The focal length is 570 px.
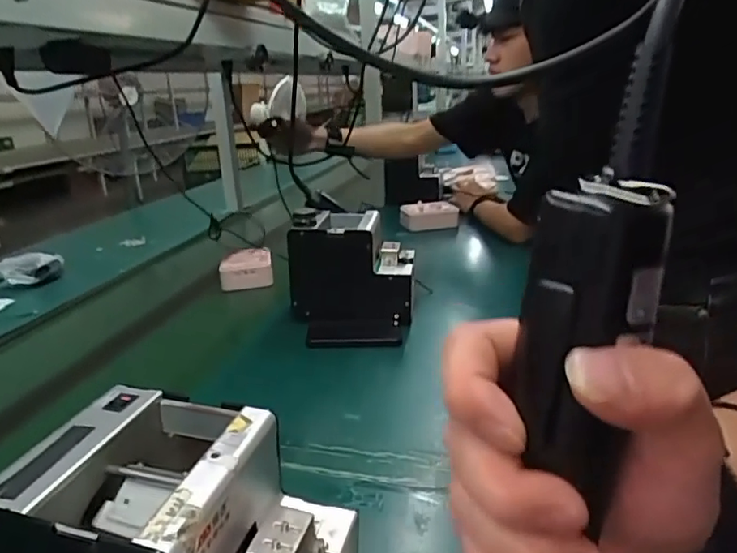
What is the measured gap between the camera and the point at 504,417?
18.2cm

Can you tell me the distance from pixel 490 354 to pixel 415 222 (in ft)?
3.879

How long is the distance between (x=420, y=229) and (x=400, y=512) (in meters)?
0.936

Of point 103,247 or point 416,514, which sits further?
point 103,247

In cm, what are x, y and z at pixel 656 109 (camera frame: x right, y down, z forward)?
(8.8, -5.1, 17.8)

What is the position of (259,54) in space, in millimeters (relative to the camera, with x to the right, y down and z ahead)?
(-157, -318, 814)

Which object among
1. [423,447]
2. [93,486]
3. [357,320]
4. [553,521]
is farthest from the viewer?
[357,320]

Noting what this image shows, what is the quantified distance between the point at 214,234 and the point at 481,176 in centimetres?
120.1

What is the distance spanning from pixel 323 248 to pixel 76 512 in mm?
542

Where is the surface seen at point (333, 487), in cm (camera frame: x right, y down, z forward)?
(-3.2, 19.1, 51.5)

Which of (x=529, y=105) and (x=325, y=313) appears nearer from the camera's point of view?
(x=325, y=313)

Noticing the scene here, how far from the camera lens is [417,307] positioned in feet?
3.081

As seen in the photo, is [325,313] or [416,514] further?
[325,313]

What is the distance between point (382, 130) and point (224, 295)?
0.591 meters

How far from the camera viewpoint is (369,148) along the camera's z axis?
1.389 meters

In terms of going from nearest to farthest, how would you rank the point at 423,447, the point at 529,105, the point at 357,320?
the point at 423,447 → the point at 357,320 → the point at 529,105

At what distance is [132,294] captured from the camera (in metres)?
1.161

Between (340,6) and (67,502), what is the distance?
4.088 feet

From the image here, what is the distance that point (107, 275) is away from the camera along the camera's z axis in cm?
124.5

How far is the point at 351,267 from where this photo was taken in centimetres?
82.9

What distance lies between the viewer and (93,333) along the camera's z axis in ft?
3.611

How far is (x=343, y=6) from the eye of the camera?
1.320m

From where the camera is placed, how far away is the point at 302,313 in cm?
85.0
